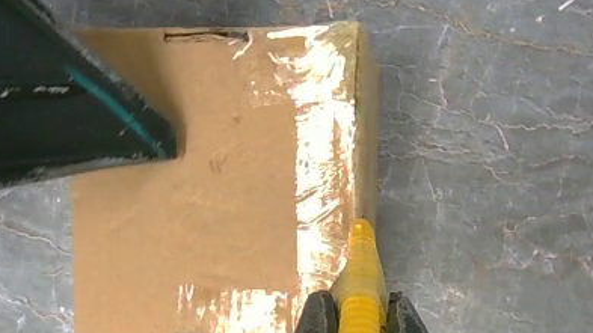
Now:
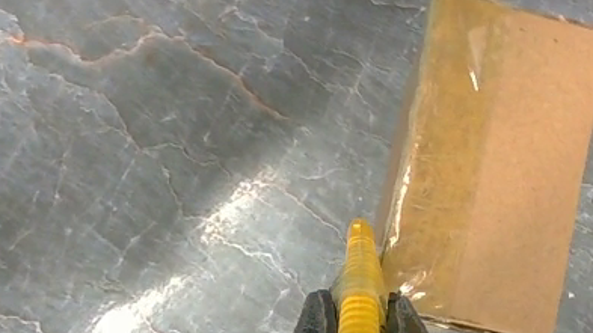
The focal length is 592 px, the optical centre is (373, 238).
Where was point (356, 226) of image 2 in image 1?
moved
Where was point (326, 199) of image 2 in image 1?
[25, 212]
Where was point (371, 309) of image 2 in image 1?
moved
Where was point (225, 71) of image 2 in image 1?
out of view
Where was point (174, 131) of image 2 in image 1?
out of view
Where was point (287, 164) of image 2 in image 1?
out of view
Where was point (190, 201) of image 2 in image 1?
out of view
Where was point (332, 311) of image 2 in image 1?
on the gripper
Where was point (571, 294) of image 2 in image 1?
hidden
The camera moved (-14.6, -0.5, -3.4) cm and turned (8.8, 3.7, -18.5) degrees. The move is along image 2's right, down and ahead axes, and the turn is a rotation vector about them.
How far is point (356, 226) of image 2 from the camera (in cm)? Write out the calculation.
Same point in image 1: it moved, so can't triangulate
Depth by eye ~ 18.3 cm
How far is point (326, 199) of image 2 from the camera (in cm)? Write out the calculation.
Same point in image 1: (25, 212)
Lens distortion: small
With the camera's turn undone = (25, 212) rotated by (-8.8, -3.7, 18.5) degrees = (-11, 183)
Parallax in x = -11 - 326 = -337 px
Pixels from centre = -11 - 373 = -384 px
Depth = (focal length * move right - pixels from centre * move ahead) / parallax = (592 * (-14.6) - (-384) * (-3.4)) / (-337) = (-8643.2 - 1305.6) / (-337) = -9948.8 / (-337) = 29.5 cm
